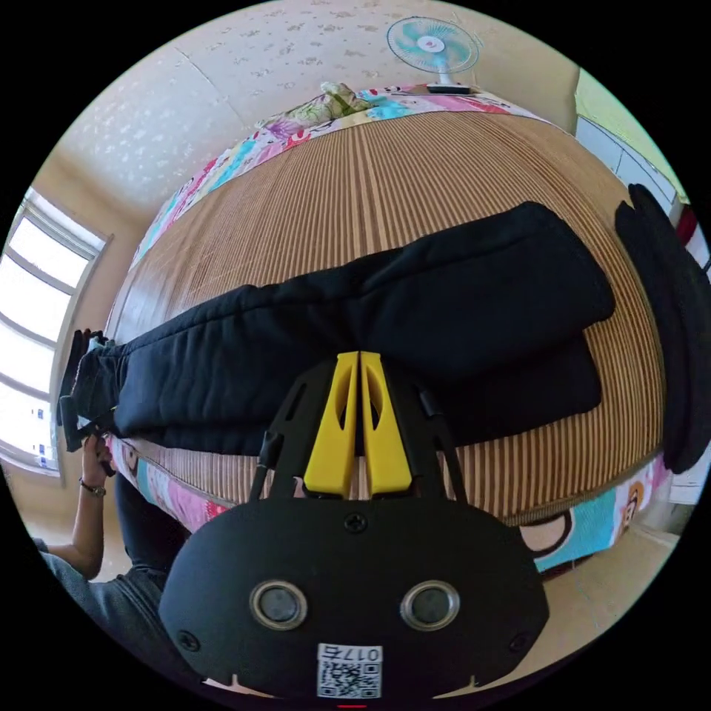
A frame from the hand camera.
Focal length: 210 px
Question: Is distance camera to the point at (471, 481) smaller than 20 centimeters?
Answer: yes

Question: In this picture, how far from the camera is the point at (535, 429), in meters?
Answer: 0.104

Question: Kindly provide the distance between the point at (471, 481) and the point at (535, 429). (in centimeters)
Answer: 5.6

